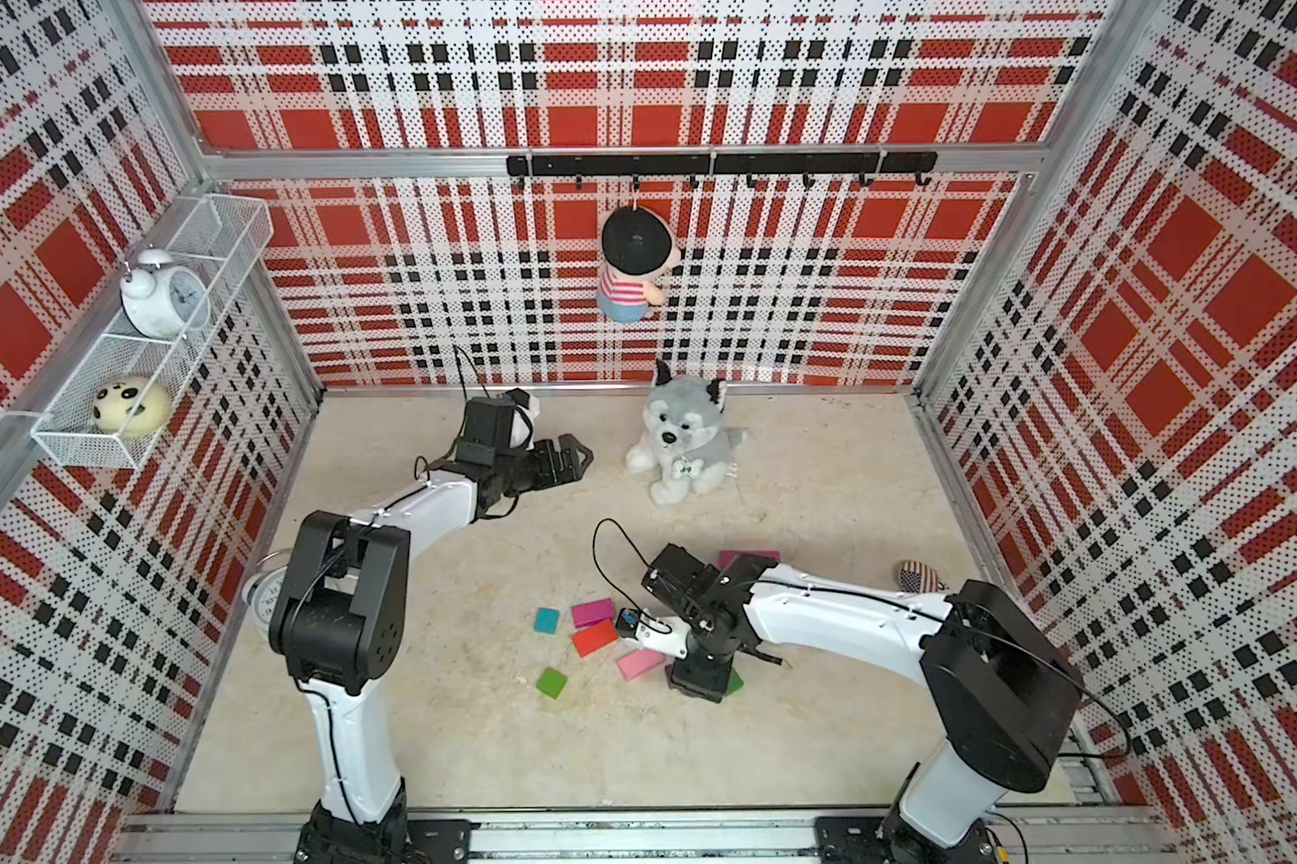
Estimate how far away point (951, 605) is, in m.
0.498
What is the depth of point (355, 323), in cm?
116.5
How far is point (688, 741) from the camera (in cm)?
83.6
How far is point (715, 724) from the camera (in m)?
0.848
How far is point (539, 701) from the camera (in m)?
0.872
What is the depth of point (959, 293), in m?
1.116
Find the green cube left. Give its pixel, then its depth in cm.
(554, 684), 88.4 cm
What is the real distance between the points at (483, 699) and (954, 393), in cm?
98.7
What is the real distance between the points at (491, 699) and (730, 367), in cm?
76.5
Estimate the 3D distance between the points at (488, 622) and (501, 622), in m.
0.020
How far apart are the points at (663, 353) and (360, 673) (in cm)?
88.3
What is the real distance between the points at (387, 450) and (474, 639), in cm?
40.8
